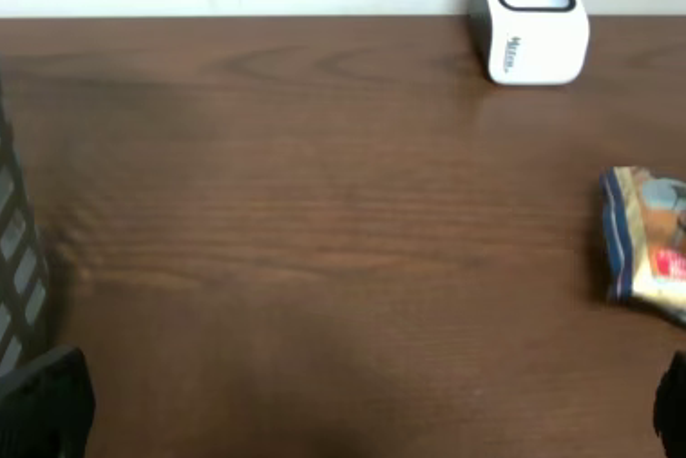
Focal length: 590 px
Query: From the tips of the fingers, how far forward along the approach axis is the snack packet at pixel x=677, y=256, in centimetres?
Result: Around 19 cm
Query: How far do the fingertips need to slide left or right to match up with the snack packet at pixel x=677, y=256, in centimetres?
Result: Right: 16 cm
